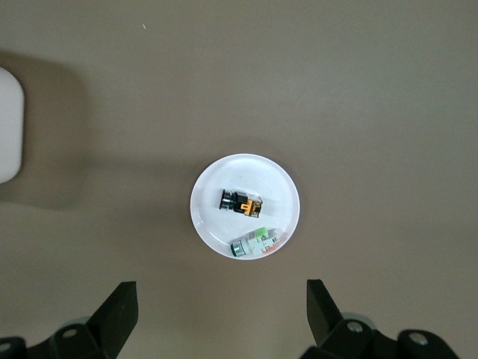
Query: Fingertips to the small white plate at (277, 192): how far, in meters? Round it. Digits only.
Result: 0.33
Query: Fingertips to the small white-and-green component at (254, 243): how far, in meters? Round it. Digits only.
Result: 0.32
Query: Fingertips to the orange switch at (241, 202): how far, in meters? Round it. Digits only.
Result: 0.30
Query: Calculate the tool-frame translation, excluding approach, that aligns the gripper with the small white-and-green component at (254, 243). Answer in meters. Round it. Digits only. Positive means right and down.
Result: 0.04, 0.08
